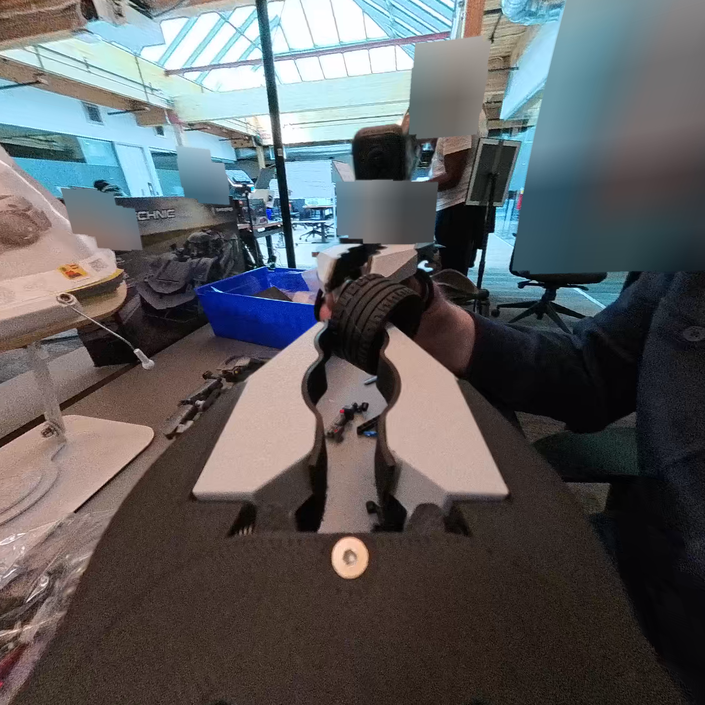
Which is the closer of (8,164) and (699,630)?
(699,630)

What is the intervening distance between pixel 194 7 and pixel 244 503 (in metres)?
5.436

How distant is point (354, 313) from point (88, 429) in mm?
429

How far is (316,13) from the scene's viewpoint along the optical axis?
4.572 metres

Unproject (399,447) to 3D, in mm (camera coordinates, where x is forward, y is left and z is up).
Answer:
(72, -12, -23)

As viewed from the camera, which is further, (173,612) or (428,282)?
(428,282)

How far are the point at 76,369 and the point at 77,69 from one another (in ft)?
24.046

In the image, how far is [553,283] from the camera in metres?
2.026

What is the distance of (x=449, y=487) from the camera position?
0.064m

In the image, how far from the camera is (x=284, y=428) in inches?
3.05

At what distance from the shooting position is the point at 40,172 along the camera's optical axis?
4905mm

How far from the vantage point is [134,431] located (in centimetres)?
36.4

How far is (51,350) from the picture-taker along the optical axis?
2082 millimetres

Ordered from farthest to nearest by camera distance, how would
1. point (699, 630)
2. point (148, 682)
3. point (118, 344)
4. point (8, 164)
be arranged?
point (118, 344)
point (8, 164)
point (699, 630)
point (148, 682)

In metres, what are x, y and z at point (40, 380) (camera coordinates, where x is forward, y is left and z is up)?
(0.302, 0.318, -0.029)

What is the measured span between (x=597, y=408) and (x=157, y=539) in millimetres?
406

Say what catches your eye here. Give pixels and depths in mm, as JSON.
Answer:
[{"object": "blue bin", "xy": [248, 316], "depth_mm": 541}, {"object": "grey table", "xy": [114, 393], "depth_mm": 443}, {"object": "black rubber tyre", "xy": [375, 316], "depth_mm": 117}]

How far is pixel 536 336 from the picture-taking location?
326mm
